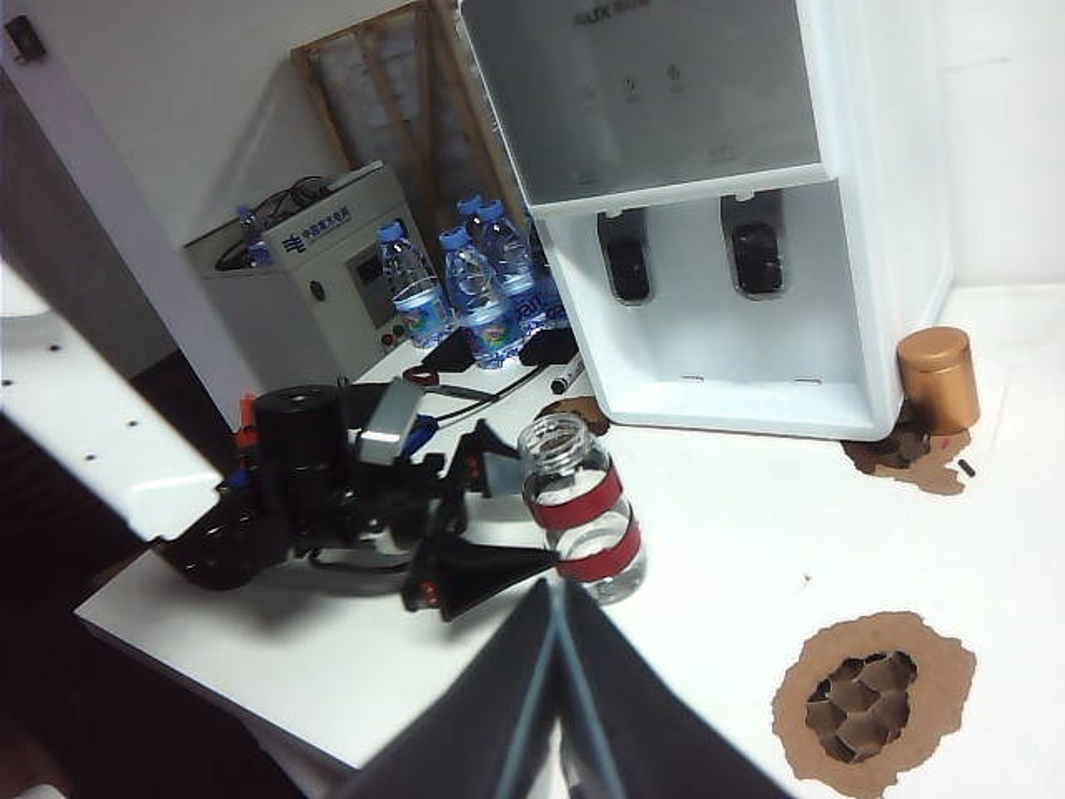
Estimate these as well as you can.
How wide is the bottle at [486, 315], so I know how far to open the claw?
about 2.3 in
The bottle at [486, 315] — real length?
about 6.3 in
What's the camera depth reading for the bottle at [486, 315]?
about 34.0 in
